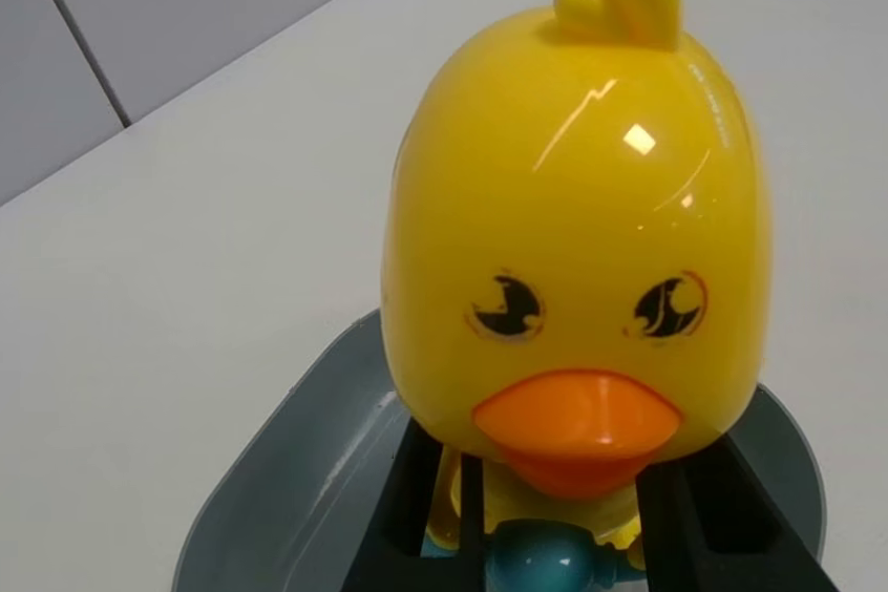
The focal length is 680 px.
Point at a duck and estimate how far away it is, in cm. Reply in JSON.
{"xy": [575, 244], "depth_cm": 7.4}
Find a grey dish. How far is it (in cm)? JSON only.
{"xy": [277, 530], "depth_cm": 17.4}
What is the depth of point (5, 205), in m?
0.29
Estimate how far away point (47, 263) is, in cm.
26.4
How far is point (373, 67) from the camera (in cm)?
33.6
